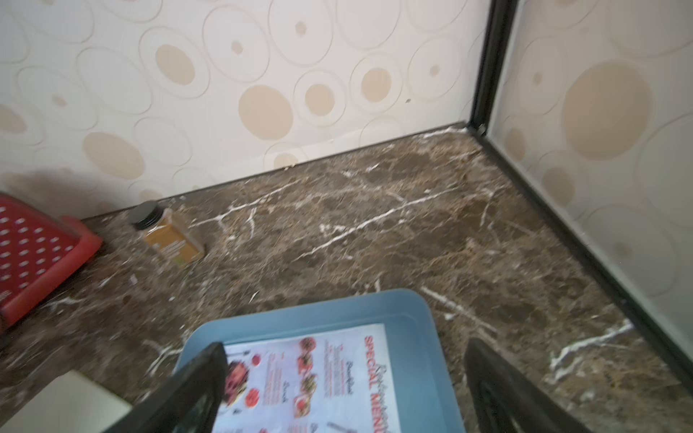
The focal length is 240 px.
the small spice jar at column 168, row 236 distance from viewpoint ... 13.8 inches
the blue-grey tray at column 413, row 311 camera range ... 10.6 inches
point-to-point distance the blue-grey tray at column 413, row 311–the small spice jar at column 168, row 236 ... 13.7 inches
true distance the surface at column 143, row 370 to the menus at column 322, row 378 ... 9.3 inches
